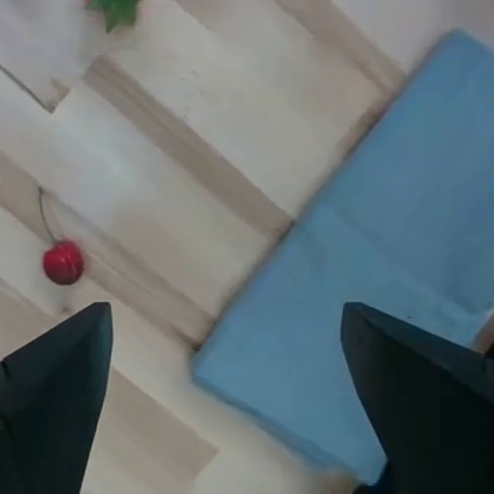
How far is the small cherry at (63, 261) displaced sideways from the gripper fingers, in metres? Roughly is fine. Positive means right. -0.08
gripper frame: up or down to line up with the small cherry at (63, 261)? down
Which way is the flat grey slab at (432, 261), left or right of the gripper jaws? right
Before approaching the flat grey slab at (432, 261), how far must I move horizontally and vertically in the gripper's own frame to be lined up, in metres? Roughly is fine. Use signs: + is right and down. 0.12, 0.04
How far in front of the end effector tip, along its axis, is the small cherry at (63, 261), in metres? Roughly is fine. 0.12
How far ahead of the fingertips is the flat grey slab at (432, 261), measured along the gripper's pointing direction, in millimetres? 133
